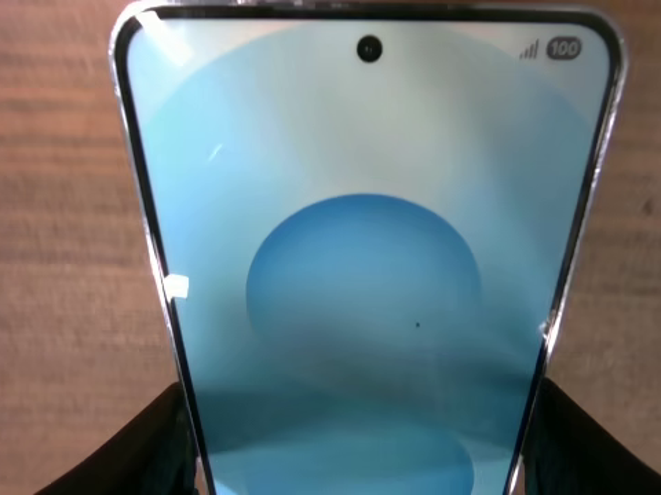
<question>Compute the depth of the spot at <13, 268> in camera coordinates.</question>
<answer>approx. 9.0 centimetres</answer>
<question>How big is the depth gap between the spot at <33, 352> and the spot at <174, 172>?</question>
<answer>approx. 3.4 centimetres</answer>
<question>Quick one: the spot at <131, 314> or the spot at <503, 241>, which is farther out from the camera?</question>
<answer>the spot at <131, 314></answer>
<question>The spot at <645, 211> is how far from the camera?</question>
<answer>approx. 7.9 centimetres</answer>
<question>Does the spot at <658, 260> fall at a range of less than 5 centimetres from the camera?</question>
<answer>no</answer>
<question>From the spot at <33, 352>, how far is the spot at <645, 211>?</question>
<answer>approx. 12.7 centimetres</answer>
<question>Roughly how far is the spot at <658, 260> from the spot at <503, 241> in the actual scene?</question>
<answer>approx. 4.2 centimetres</answer>
